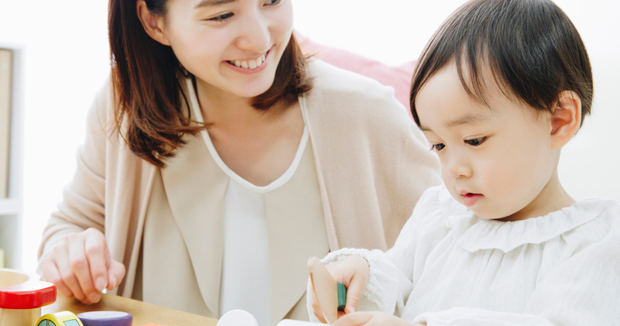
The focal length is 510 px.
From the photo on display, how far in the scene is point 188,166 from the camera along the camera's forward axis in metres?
1.11

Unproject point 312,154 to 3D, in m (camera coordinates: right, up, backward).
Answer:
(0.01, 0.02, -1.14)

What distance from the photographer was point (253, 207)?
44.0 inches

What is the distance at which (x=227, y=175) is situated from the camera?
3.67 feet

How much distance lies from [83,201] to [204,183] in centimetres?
30

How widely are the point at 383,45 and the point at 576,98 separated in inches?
51.4

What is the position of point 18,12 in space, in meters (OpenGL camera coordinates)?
(-1.15, 0.59, -2.01)

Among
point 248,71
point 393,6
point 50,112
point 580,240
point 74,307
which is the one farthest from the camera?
point 50,112

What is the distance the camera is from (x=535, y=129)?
21.9 inches

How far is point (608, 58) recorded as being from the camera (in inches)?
43.4

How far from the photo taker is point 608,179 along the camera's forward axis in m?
1.08

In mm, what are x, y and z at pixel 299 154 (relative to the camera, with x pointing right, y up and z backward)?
(-24, 19, -1123)

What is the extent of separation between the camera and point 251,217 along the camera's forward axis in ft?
3.68

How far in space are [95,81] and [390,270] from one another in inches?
73.3

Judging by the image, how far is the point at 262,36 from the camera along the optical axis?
950 mm

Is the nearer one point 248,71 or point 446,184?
point 446,184

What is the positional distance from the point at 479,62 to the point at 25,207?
2.02m

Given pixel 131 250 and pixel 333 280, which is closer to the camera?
pixel 333 280

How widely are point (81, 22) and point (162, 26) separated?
1282 millimetres

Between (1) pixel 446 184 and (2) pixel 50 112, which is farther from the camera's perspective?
(2) pixel 50 112

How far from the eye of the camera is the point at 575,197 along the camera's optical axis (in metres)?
1.11

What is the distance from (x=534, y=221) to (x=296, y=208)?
59 cm

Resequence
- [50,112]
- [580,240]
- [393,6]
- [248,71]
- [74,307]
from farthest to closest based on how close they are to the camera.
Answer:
[50,112], [393,6], [248,71], [74,307], [580,240]
